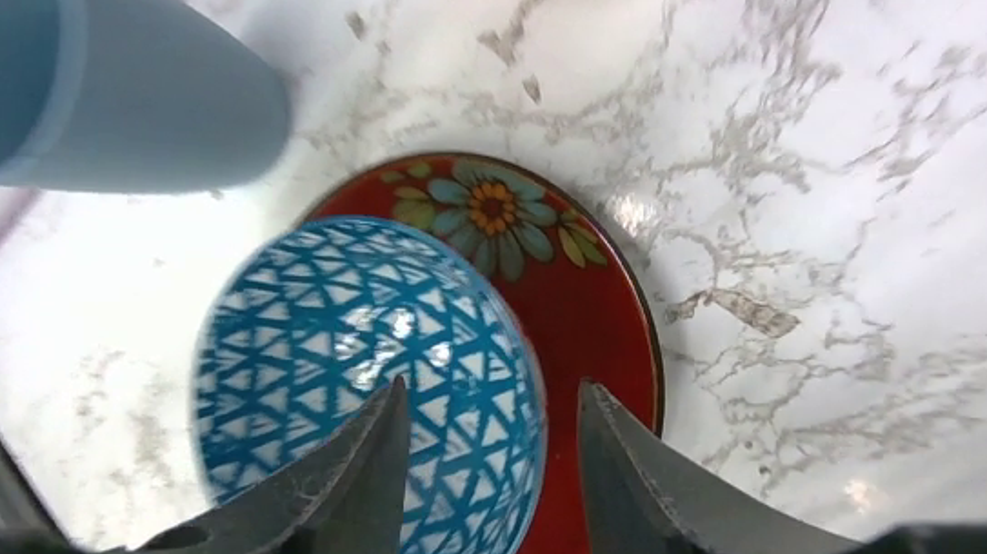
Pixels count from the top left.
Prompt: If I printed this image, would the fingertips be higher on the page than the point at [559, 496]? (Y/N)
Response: Y

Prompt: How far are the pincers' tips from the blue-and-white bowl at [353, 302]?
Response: 10.4 cm

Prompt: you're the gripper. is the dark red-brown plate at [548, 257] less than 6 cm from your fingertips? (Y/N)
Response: N

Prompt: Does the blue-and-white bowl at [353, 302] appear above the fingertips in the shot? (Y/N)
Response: Y

